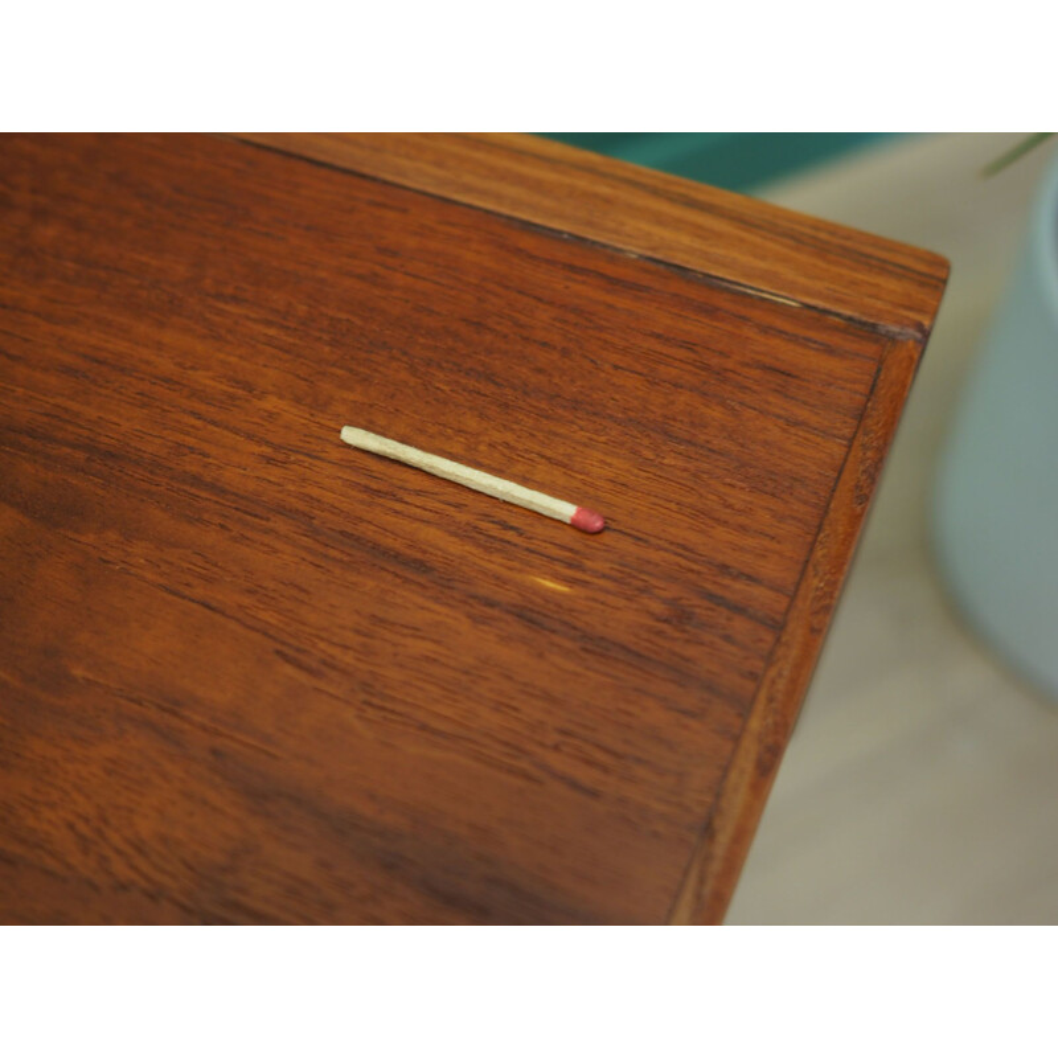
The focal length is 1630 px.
**how big is the wooden match stick lengthwise**
43 mm

**Could you estimate how far the wooden match stick is from the camera?**
252 mm

